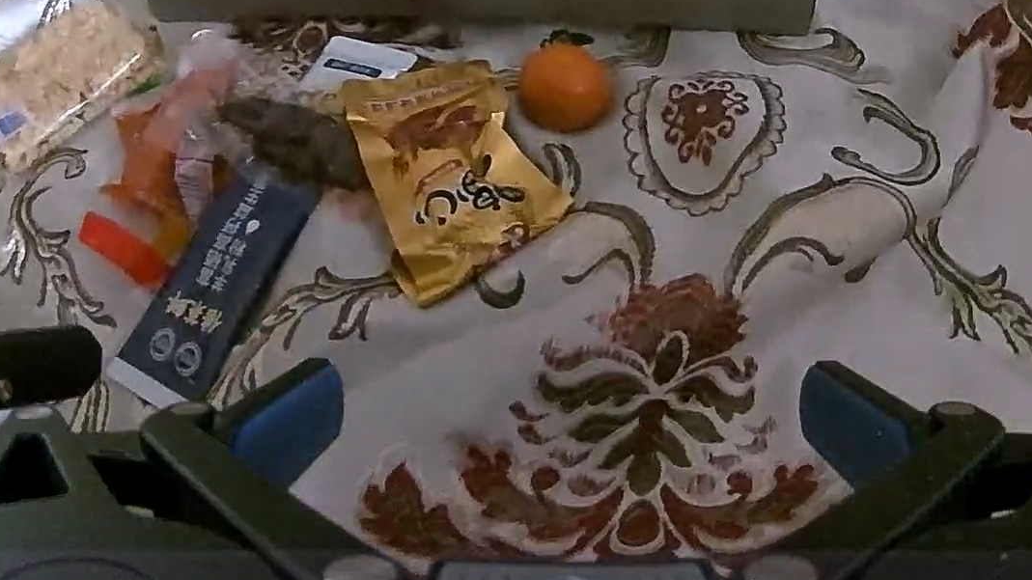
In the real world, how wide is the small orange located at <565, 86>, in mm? 35 mm
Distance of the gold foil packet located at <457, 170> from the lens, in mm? 246 mm
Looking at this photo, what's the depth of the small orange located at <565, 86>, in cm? 26.6 cm
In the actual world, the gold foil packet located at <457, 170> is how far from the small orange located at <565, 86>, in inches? 2.1 in
